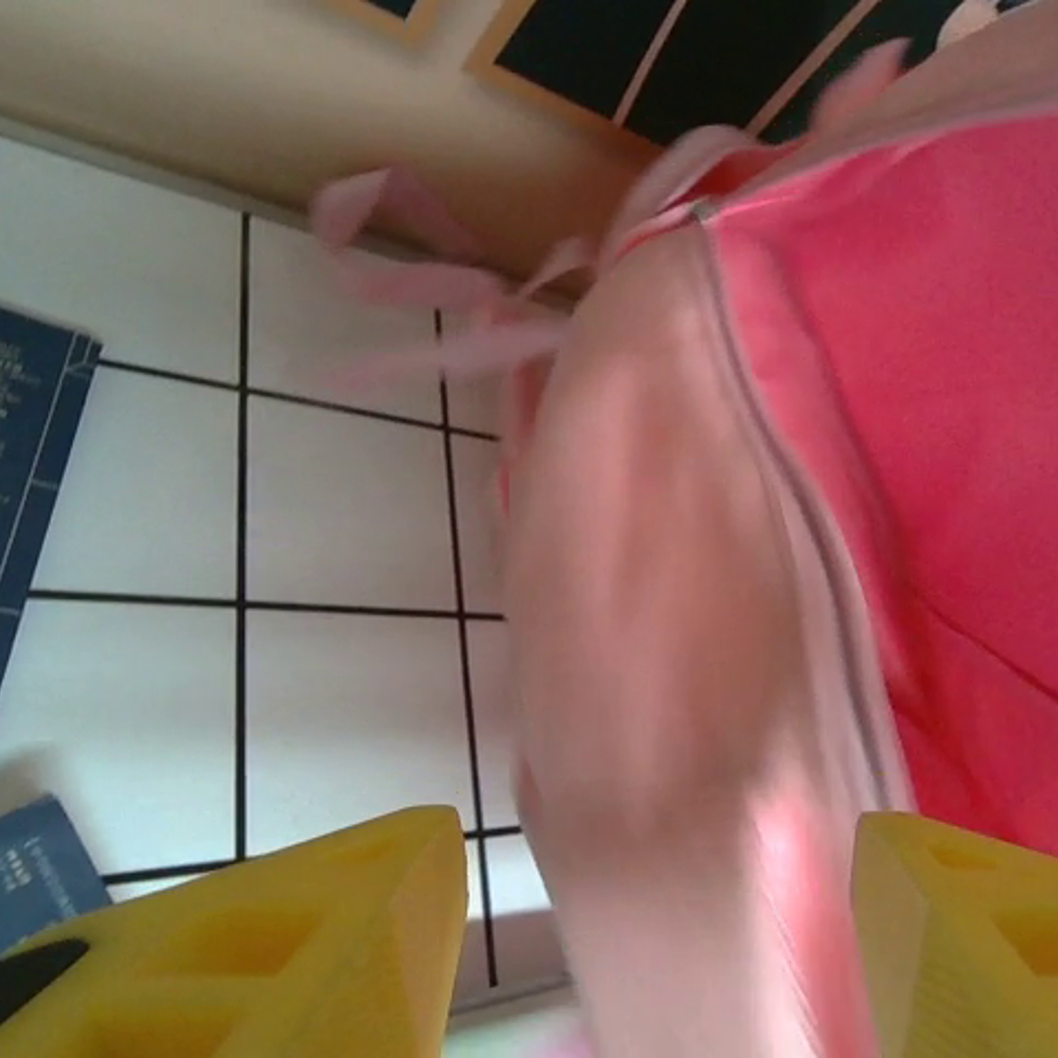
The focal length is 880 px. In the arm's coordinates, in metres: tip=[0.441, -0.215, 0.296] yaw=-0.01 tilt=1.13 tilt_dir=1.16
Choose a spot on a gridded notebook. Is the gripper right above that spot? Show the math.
Gridded notebook: at (16, 369)
Where the gripper would land: (104, 969)
Gap right in the picture ≈ -0.089 m
Gap up in the picture ≈ 0.198 m
Picture right, in the arm's axes = (cos(yaw), sin(yaw)) = (cos(-0.01), sin(-0.01)) = (1.000, -0.010)
Picture up, in the arm's axes = (-sin(yaw), cos(yaw)) = (0.010, 1.000)
Move = gap right × picture right + gap up × picture up = -0.089 × (1.000, -0.010) + 0.198 × (0.010, 1.000) = (-0.087, 0.199) m
New position = tip + move = (0.441, -0.215) + (-0.087, 0.199) = (0.354, -0.016) m
Length of the move = √((-0.087)² + 0.199²) = 0.217 m
Lined up (within 0.02 m)? 0.217 ≥ 0.02, so no
